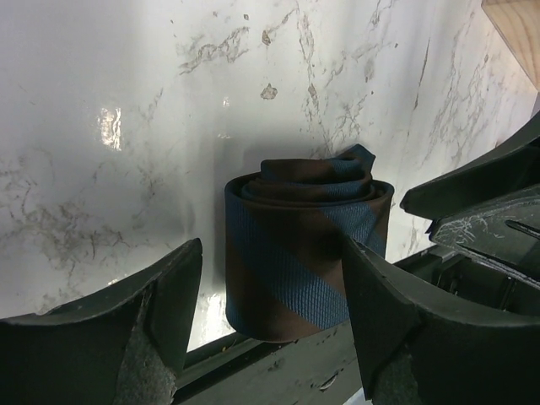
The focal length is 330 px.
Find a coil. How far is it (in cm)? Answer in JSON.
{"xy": [304, 253], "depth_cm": 14.2}
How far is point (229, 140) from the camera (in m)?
0.159
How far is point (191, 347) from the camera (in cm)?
17.8
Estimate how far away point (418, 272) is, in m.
0.402
